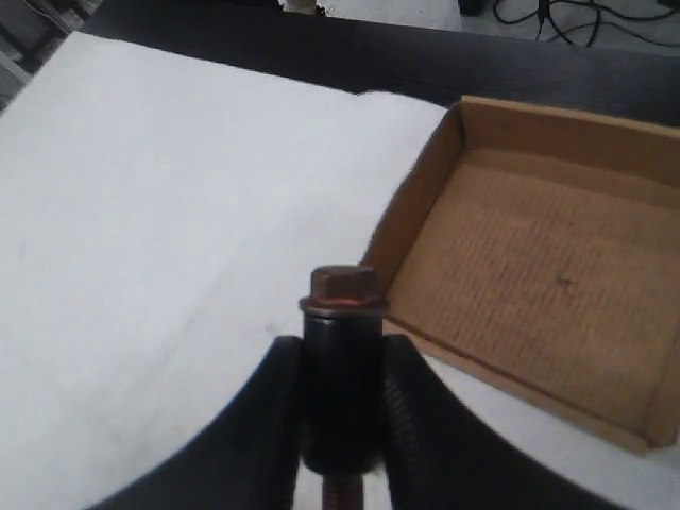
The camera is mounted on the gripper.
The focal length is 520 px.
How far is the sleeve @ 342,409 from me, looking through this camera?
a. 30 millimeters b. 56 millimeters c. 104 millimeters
c
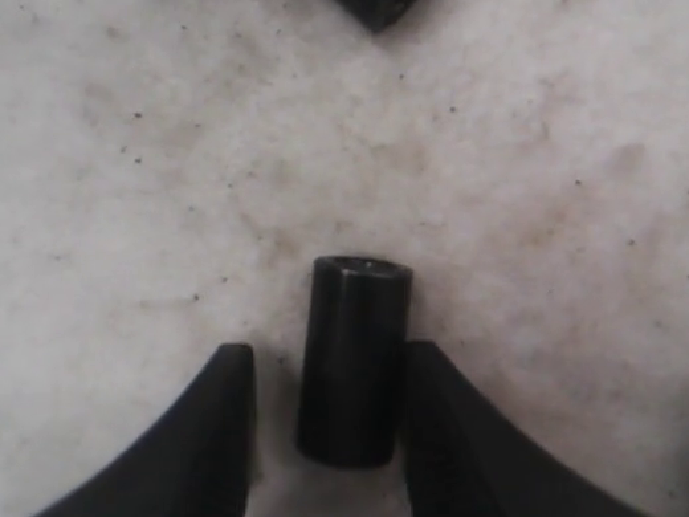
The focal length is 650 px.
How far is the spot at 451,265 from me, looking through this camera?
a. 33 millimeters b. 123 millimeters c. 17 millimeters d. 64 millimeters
b
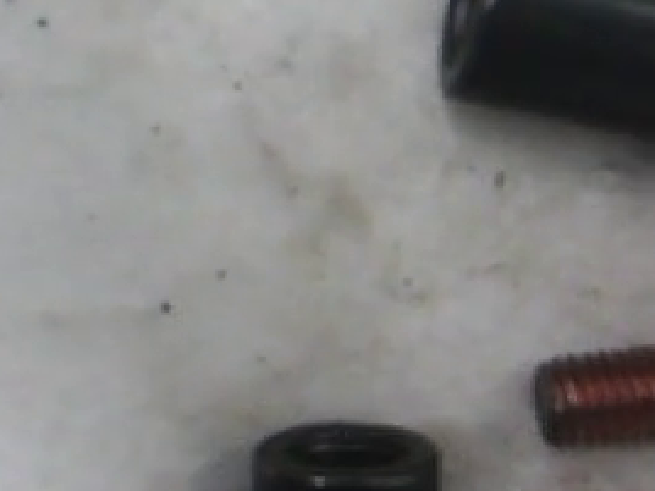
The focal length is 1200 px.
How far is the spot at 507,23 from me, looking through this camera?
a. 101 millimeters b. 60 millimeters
a
